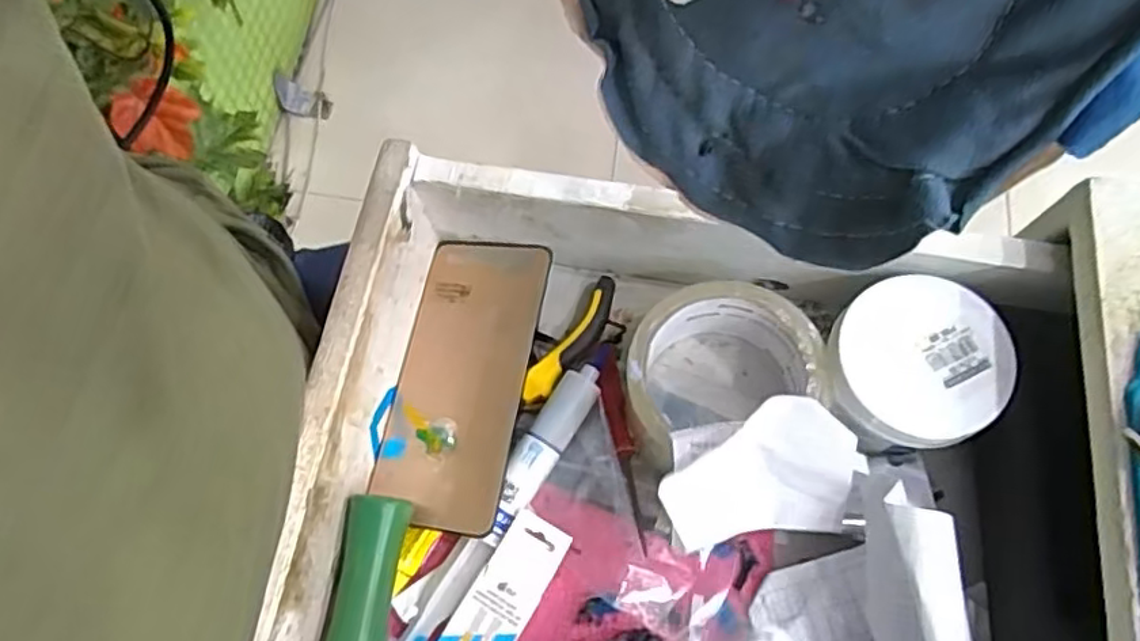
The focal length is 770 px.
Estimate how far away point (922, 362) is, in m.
0.344
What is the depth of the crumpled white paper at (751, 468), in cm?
32.0
